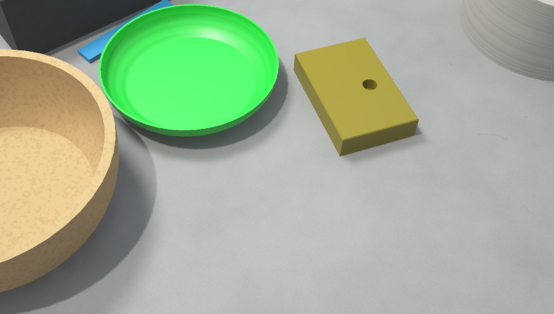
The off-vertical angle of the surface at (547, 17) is 0 deg.
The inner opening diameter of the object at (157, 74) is 9.0cm.
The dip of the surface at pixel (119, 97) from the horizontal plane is 37 deg.
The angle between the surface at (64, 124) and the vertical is 33 deg.
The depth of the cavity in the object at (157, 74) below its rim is 1.4cm.
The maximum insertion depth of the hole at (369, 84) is 0.6cm.
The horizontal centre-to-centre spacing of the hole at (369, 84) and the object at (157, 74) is 9.4cm.
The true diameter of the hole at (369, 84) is 0.8cm.
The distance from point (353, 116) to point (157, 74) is 10.8cm.
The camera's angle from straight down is 38 deg.
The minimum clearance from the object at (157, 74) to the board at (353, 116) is 1.1cm.
